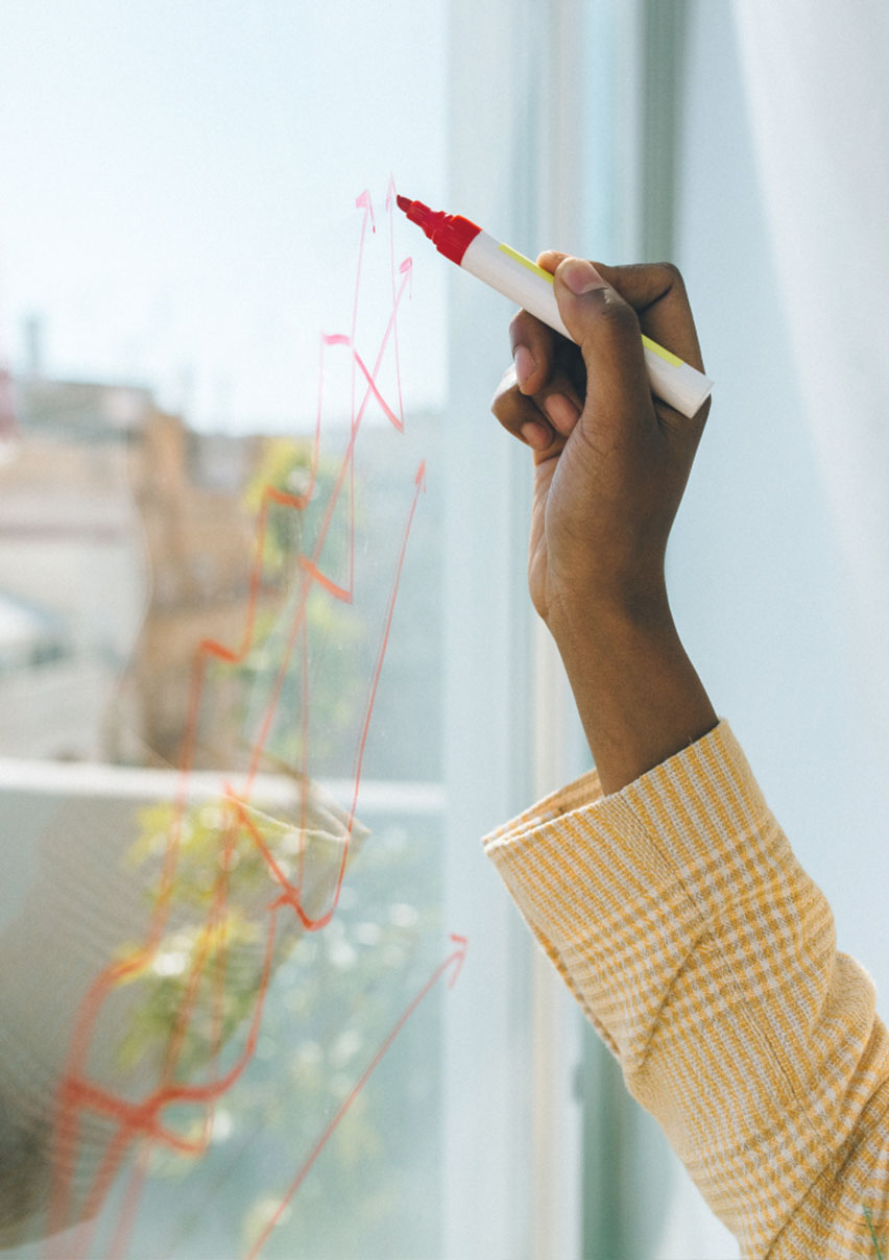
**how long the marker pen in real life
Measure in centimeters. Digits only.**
12.5

